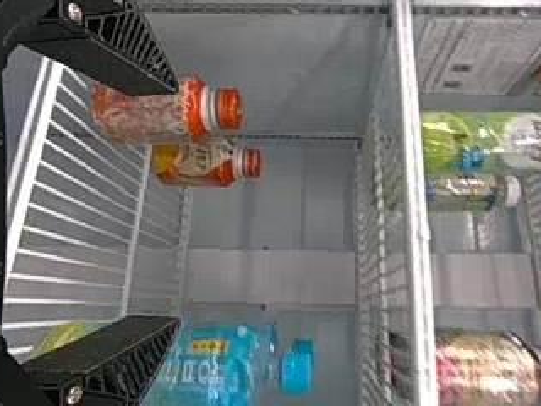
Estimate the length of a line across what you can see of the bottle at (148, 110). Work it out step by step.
Physical span ≈ 13.1 cm
Edge pixels: (94, 113), (240, 107)
Span in the image = √((240 - 94)² + (113 - 107)²) = 146 px
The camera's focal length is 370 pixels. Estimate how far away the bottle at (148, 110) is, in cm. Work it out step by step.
Distance from the camera = focal length × physical span / span in the image = 370 × 13.1 / 146 = 33.2 cm
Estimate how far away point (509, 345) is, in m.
0.285
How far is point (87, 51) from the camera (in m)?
0.124
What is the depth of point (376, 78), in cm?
46.0
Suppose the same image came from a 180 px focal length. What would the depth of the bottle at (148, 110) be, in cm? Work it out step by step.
Distance from the camera = focal length × physical span / span in the image = 180 × 13.1 / 146 = 16.2 cm
